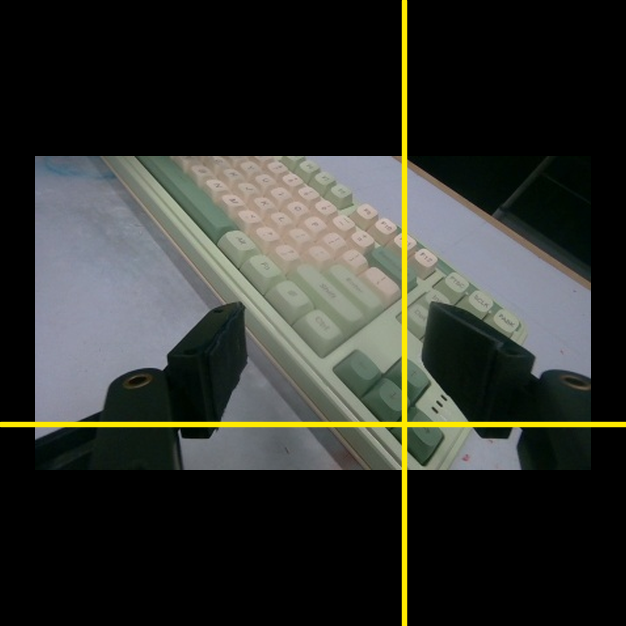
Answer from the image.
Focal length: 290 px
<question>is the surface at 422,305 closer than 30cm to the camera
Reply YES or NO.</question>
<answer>YES</answer>
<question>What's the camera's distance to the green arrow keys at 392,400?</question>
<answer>12.9cm</answer>
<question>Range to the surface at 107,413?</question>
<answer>5.8cm</answer>
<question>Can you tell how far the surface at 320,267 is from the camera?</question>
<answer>17.4cm</answer>
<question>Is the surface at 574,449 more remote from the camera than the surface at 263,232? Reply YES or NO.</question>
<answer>NO</answer>
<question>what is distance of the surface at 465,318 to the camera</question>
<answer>8.4cm</answer>
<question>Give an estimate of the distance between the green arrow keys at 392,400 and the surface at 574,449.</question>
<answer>8.1cm</answer>
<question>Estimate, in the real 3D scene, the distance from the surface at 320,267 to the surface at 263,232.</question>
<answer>4.1cm</answer>
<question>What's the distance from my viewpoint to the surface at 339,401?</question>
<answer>13.1cm</answer>
